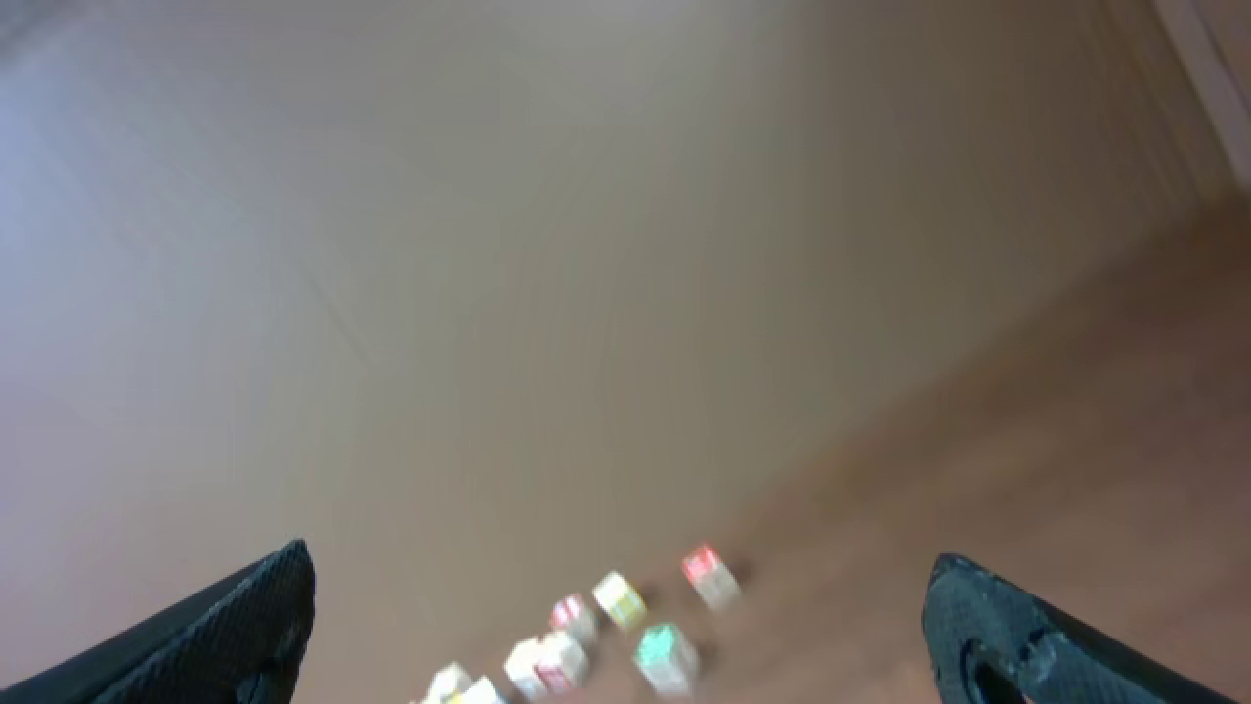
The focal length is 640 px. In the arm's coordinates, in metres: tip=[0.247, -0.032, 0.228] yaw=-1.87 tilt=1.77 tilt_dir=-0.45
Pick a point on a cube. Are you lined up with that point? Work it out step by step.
Cube: at (667, 658)
Going straight down, the gripper lands: below the picture
Gap right in the picture ≈ -0.112 m
Gap up in the picture ≈ 0.312 m
Picture right, in the arm's axes = (cos(yaw), sin(yaw)) = (cos(-1.87), sin(-1.87)) = (-0.295, -0.956)
Picture up, in the arm's axes = (-sin(yaw), cos(yaw)) = (0.956, -0.295)
Move = gap right × picture right + gap up × picture up = -0.112 × (-0.295, -0.956) + 0.312 × (0.956, -0.295) = (0.331, 0.015) m
New position = tip + move = (0.247, -0.032) + (0.331, 0.015) = (0.578, -0.017) m
Length of the move = √(0.331² + 0.015²) = 0.331 m
Lined up (within 0.02 m)? 0.331 ≥ 0.02, so no
